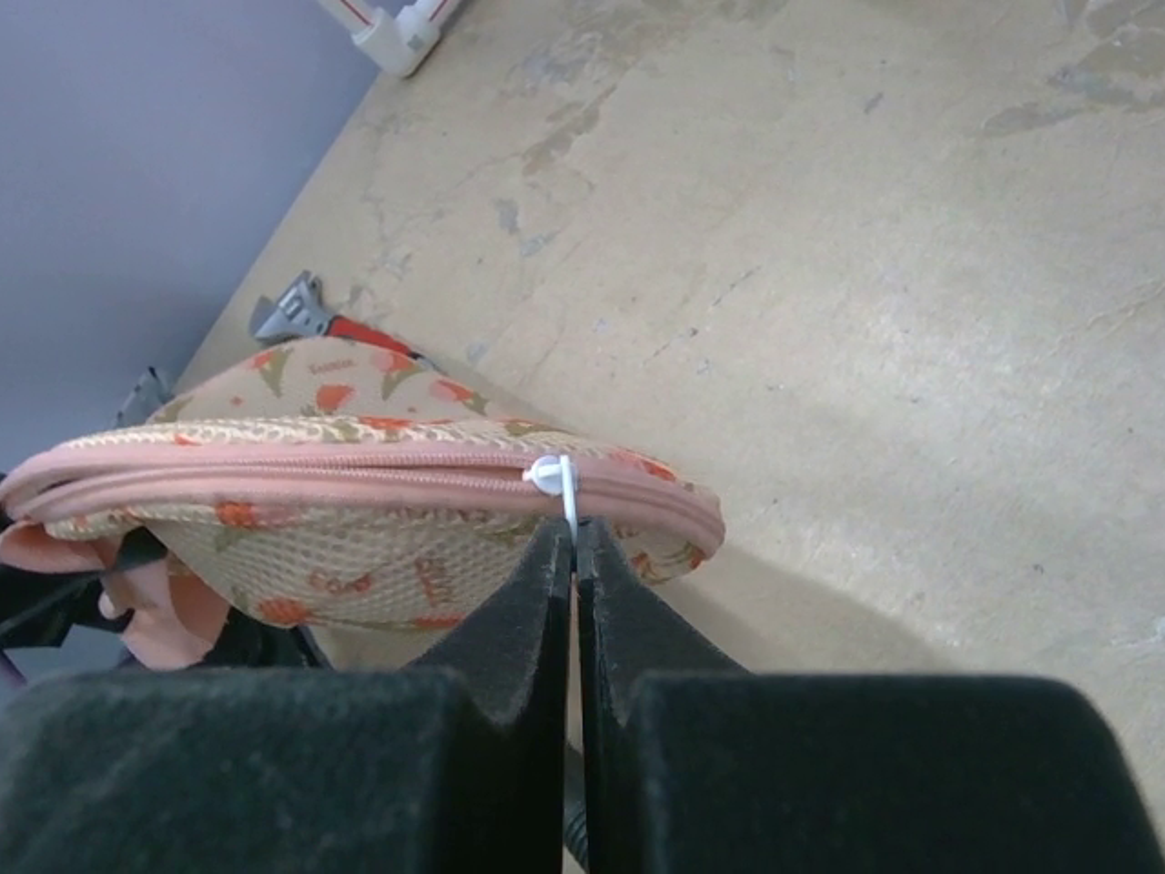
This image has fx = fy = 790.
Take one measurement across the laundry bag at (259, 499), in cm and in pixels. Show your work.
Physical size ≈ 14.4 cm
Edge pixels: (1, 536), (625, 448)
Apparent size = √((625 − 1)² + (536 − 448)²) = 630 px
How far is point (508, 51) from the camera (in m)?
0.548
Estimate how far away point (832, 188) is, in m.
0.336
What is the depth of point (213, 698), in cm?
3.4
